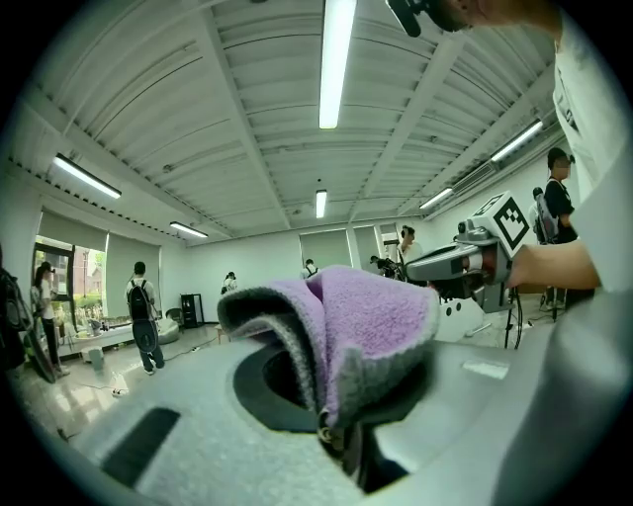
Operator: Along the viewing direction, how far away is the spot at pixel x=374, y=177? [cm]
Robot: Depth: 265.8 centimetres.
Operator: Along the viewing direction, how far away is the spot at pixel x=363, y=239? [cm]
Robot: Depth: 451.5 centimetres.
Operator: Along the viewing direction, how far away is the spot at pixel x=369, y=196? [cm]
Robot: Depth: 346.7 centimetres.
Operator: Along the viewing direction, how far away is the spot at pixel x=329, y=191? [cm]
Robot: Depth: 316.7 centimetres.
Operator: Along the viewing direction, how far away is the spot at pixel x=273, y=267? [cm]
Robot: Depth: 419.0 centimetres.
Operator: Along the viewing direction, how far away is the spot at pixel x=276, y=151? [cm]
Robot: Depth: 184.6 centimetres.
